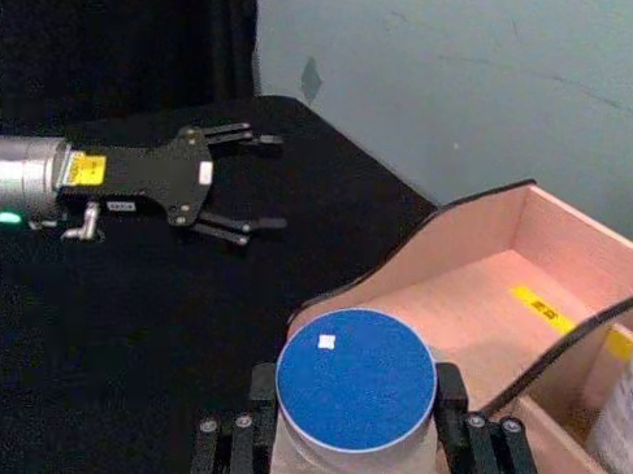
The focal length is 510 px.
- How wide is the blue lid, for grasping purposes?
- Something like 1.8 inches.
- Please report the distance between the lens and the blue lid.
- 5.8 inches or so.
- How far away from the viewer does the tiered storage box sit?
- Depth: 13.5 inches.
